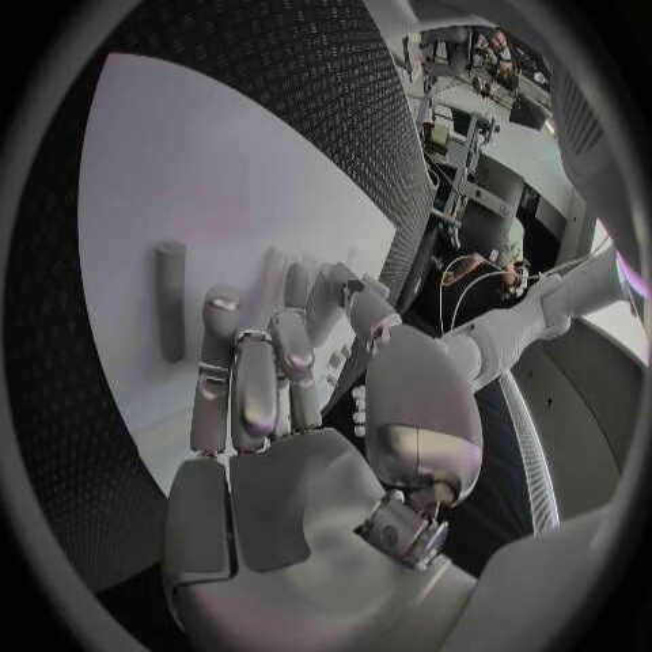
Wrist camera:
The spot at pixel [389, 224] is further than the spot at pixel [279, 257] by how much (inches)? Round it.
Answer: 6
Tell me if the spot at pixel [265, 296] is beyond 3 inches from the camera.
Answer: Yes
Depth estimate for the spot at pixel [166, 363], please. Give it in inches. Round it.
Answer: 4
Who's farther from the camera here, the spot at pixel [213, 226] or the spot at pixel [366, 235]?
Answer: spot at pixel [366, 235]
